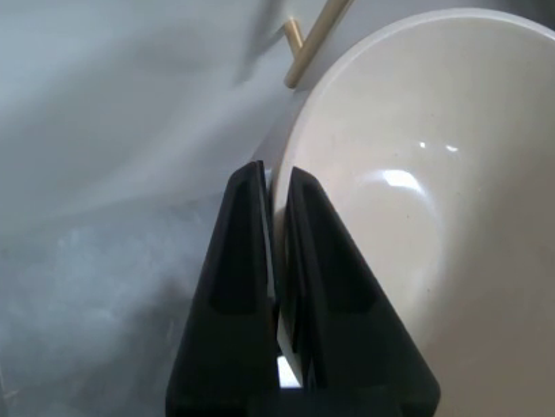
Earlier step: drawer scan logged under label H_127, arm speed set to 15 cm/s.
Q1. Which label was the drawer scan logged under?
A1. H_127

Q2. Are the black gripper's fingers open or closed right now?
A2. The gripper is nearly closed, with its fingers on either side of the pale rim.

Q3. Out of pixel (318,167) and pixel (456,294), which is closer in?
A3. Pixel (318,167).

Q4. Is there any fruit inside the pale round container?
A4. No, there's no fruit.

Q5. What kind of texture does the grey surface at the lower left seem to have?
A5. Mottled and cloudy

Q6. How much distance lies between pixel (482,118) and the bowl @ (474,209), point to point?
A6. 1.5 in.

